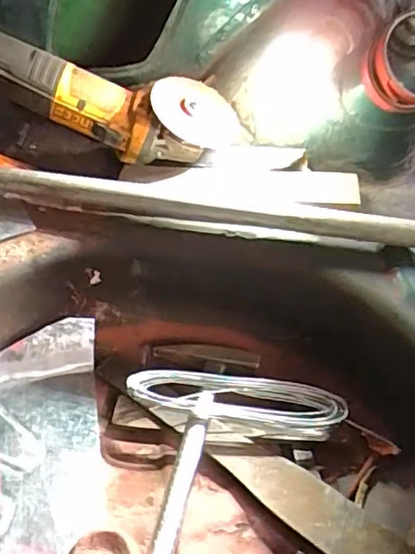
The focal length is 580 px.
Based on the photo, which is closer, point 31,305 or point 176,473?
point 176,473

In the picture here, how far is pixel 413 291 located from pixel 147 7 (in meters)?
0.513

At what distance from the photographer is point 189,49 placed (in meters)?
0.711

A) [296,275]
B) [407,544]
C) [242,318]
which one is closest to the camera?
[407,544]

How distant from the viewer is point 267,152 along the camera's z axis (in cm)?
64.8

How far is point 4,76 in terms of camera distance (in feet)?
2.007

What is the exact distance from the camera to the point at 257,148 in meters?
0.649

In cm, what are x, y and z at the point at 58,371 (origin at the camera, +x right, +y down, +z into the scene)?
(-16.7, 10.6, 64.0)

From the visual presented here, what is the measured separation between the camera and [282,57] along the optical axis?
0.622m

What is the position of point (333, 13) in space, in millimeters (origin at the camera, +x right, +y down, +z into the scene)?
(119, -248, 582)

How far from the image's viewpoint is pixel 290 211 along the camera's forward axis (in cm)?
59.0

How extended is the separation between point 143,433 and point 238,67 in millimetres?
415

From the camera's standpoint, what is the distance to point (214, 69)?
27.34 inches

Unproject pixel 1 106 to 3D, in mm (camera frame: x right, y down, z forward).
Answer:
(-243, -199, 702)

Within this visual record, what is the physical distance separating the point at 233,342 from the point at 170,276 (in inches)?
4.20

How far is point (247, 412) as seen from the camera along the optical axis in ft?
1.930

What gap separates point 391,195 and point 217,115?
0.207 m

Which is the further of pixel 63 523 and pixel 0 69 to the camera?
pixel 0 69

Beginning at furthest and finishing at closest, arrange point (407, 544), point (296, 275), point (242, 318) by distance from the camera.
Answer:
point (242, 318), point (296, 275), point (407, 544)

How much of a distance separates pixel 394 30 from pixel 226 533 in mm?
485

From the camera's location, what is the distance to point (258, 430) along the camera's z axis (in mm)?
591

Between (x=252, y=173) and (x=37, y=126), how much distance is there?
0.879 feet

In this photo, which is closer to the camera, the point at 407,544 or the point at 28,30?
the point at 407,544
